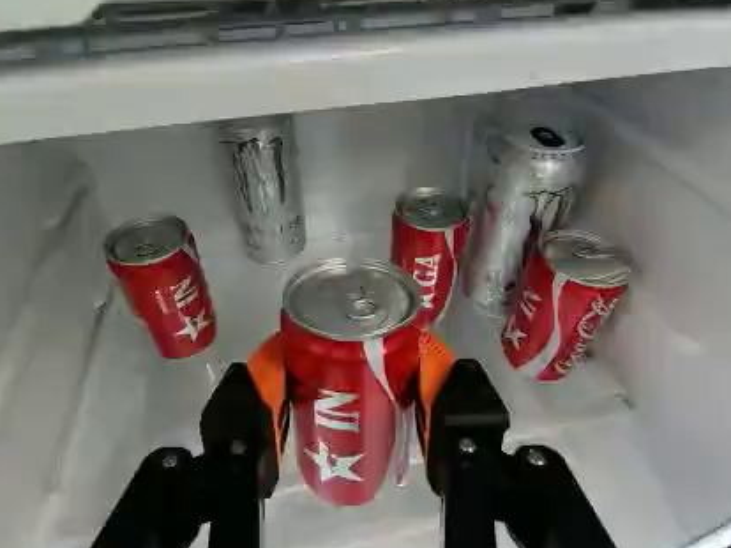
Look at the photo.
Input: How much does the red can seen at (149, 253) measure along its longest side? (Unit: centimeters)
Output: About 10.6cm
